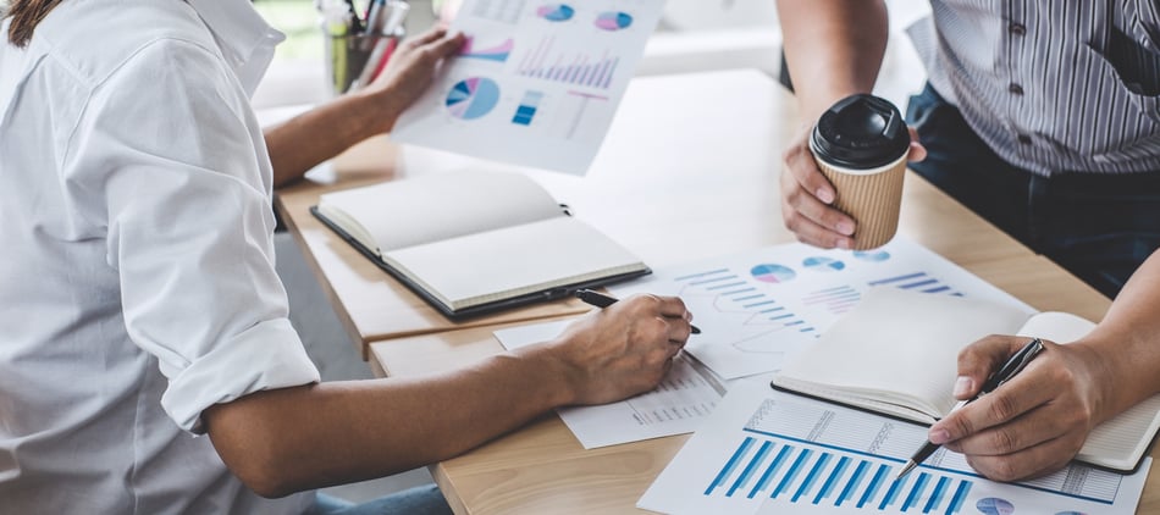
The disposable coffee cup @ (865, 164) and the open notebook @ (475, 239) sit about 0.38 m from each other.
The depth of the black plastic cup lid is 1.49 m.
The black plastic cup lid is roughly 0.08 m across.
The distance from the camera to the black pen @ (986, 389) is 1.36 m.
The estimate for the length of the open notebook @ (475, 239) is 0.31 m.
